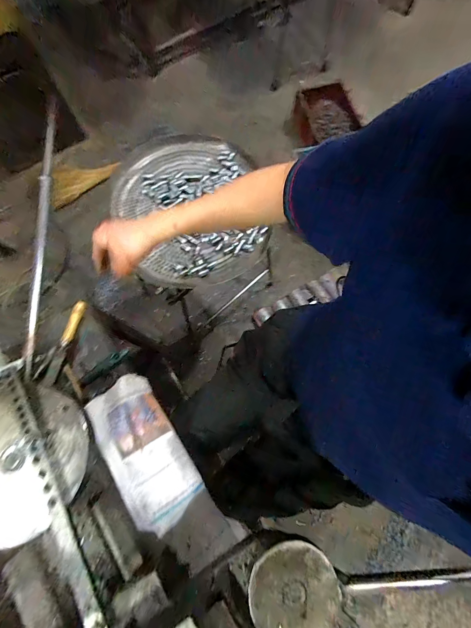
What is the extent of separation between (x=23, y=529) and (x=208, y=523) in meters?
0.263

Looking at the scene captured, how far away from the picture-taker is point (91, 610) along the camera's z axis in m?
0.322

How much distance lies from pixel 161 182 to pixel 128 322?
80.9 centimetres

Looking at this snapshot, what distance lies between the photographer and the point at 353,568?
100.6 cm

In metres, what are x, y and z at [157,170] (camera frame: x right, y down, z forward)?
(-0.192, -0.355, 0.707)

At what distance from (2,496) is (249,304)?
3.468ft

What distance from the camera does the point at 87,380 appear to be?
52.1 centimetres

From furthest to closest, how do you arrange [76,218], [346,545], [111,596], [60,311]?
[76,218]
[60,311]
[346,545]
[111,596]

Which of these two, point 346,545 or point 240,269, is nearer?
point 240,269

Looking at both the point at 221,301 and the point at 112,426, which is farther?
the point at 221,301

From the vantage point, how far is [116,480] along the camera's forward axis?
45.7 cm

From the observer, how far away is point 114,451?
1.532 ft

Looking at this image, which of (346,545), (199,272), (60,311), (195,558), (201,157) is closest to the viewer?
(195,558)

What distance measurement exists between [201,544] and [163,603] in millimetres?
126

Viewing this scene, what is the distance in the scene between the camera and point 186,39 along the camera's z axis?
5.400 ft

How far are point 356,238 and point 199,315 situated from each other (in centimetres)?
106.0

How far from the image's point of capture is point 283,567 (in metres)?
0.322

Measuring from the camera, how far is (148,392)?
540mm

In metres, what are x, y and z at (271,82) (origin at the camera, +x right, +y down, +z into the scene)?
(0.208, -1.347, 1.665)

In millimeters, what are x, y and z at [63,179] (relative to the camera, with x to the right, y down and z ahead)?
(-849, -664, 1419)

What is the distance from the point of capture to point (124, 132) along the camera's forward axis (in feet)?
5.296

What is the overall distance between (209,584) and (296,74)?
87.03 inches

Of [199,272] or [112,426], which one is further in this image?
[199,272]
